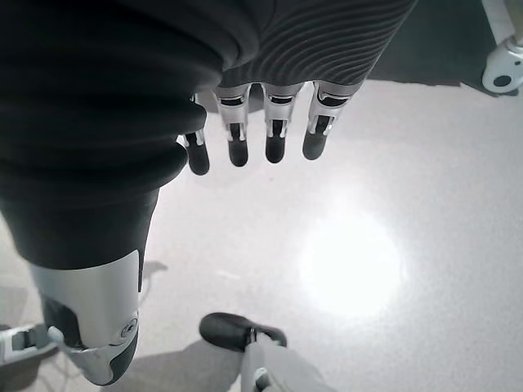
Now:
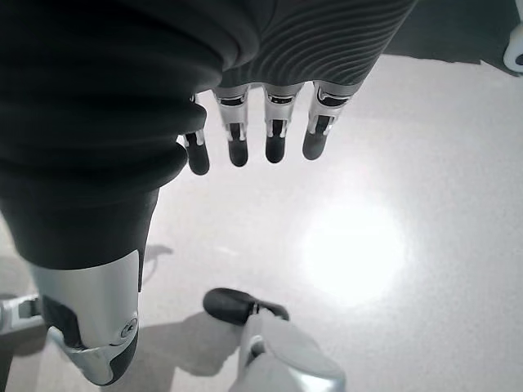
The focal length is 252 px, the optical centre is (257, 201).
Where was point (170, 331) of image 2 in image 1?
[166, 359]
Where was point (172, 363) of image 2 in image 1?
out of view
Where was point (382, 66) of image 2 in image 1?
[368, 90]
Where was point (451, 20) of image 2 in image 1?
[430, 46]
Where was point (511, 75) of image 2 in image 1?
[491, 96]
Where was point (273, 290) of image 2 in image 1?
[270, 313]
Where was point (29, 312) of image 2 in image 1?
[22, 344]
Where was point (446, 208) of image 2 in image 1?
[436, 225]
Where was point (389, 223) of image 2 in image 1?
[382, 241]
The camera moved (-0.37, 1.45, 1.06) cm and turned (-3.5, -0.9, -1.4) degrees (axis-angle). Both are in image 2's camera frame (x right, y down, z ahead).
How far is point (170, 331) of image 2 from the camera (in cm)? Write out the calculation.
Same point in image 1: (166, 359)
Lens distortion: small
With the camera's turn undone = (166, 359) rotated by (3.5, 0.9, 1.4) degrees = (170, 335)
Parallax in y = 335 - 331 = 4 px, too small to triangulate
Depth by eye ≈ 57.0 cm
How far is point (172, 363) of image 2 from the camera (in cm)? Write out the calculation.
Same point in image 1: out of view, so can't triangulate
Depth by eye ≈ 55.9 cm
